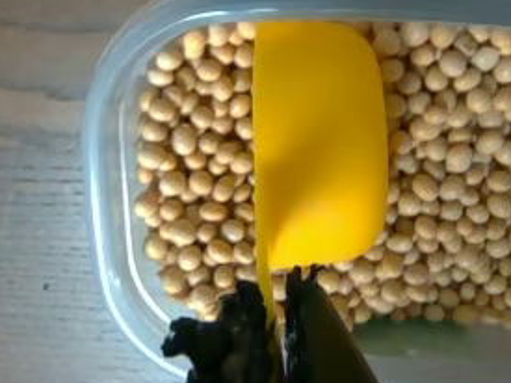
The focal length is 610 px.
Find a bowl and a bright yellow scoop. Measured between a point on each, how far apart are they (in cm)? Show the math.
Bowl: pixel (480, 369), depth ~ 17.4 cm
Bright yellow scoop: pixel (320, 121), depth ~ 14.1 cm
Difference across the image ~ 8.8 cm
Depth difference = 17.4 - 14.1 = 3.3 cm
Straight-line distance = sqrt(difference across the image**2 + depth difference**2) = sqrt(8.8**2 + 3.3**2) = 9.4 cm
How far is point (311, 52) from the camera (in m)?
0.145
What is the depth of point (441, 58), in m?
0.156
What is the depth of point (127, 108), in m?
0.153
